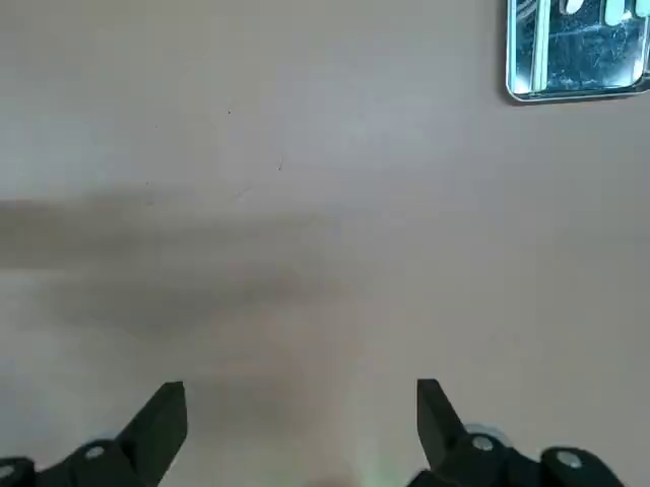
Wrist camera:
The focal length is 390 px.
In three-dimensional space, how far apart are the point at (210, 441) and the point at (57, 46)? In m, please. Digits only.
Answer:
0.618
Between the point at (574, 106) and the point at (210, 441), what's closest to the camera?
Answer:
point at (574, 106)
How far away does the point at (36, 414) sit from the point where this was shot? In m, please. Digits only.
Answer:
0.623
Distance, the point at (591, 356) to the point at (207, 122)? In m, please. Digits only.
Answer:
0.670
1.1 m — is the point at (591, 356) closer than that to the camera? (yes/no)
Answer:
yes
